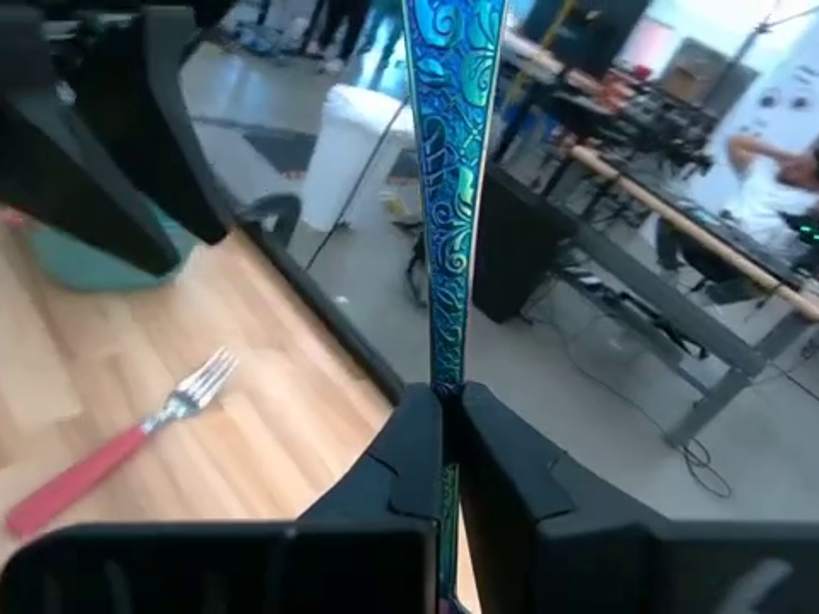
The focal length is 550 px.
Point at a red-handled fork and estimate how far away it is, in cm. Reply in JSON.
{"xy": [115, 452], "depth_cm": 37.1}
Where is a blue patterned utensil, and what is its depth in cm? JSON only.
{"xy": [453, 188], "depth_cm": 8.6}
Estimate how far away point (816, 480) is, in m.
2.968
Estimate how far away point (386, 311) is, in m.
2.338
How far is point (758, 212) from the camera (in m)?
2.611
